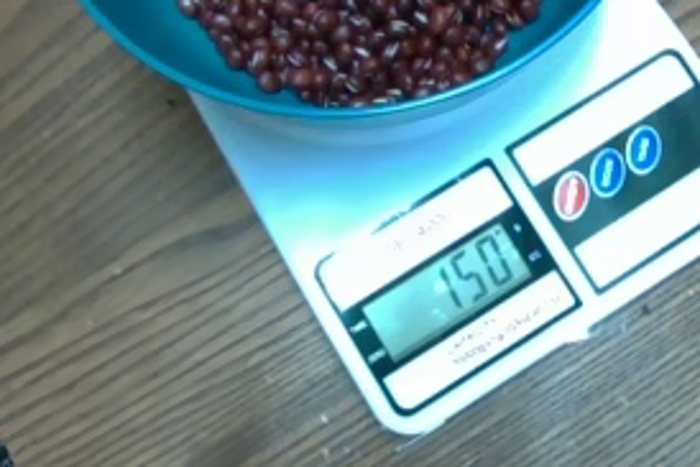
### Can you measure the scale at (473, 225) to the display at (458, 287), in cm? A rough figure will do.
2

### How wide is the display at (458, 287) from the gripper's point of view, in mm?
21

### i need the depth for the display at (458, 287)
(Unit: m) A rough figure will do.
0.26

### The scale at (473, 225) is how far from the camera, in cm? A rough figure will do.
27

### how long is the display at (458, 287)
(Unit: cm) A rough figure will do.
5

